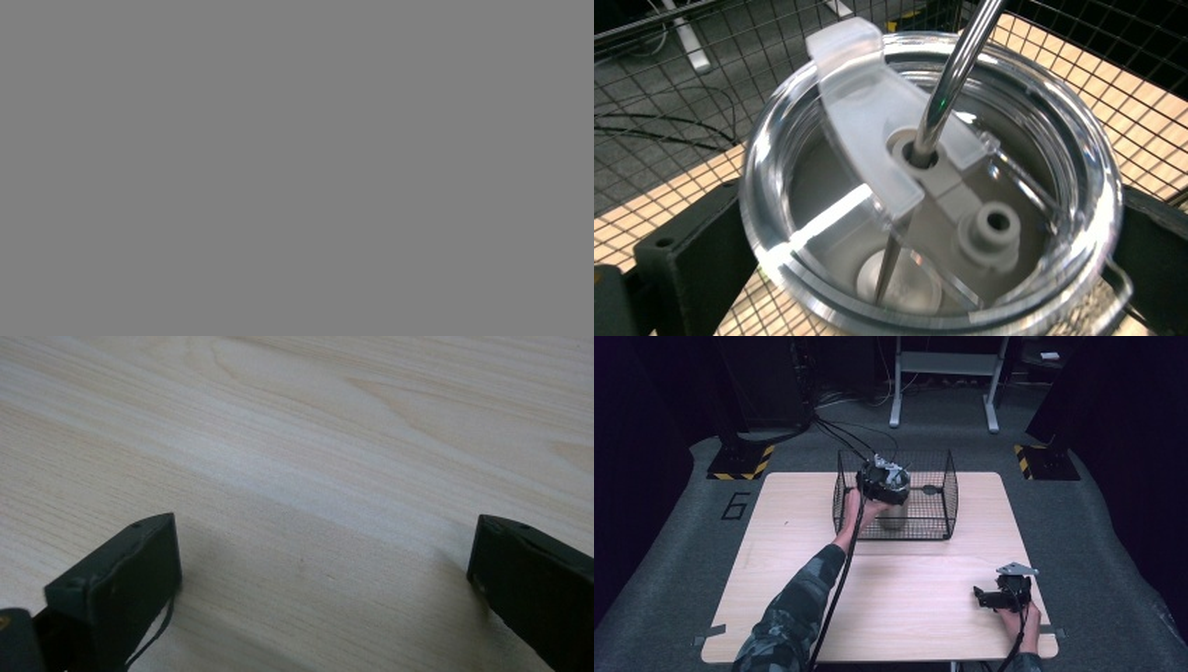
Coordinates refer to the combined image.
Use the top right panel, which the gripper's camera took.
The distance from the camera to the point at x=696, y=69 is 1.34 m.
